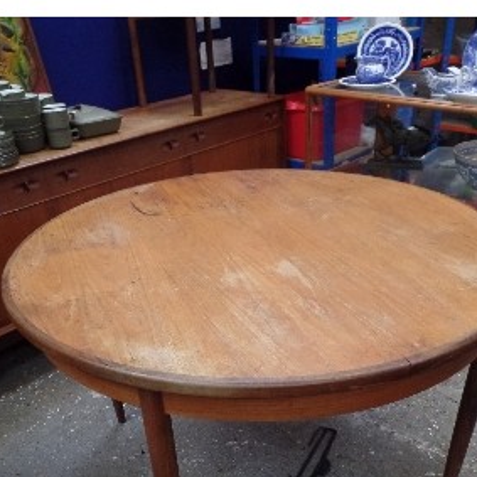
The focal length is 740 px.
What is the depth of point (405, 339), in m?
1.448
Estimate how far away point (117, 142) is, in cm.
261.7
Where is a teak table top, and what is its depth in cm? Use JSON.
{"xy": [267, 302], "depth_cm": 157.8}
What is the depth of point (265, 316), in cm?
153.7
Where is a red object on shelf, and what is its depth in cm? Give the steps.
Position in the image: (343, 125)
Endpoints: (285, 128), (361, 122)
Apparent span = √((361 - 285)² + (128 - 122)²) = 76 px
Actual span ≈ 34.9 cm
Depth = focal length × actual span / apparent span = 740 × 34.9 / 76 = 339.8 cm
